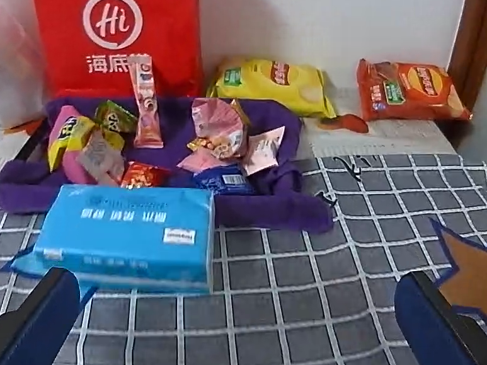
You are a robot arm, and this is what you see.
1. How far back from the lens is the yellow chip bag @ <294, 85>, in cm?
57.2 centimetres.
2. How wide must the gripper open to fit around the blue tissue pack @ <147, 239>, in cm?
9.3 centimetres.
3. i need the depth for the orange chip bag @ <392, 87>
(in cm)
57.6 centimetres.
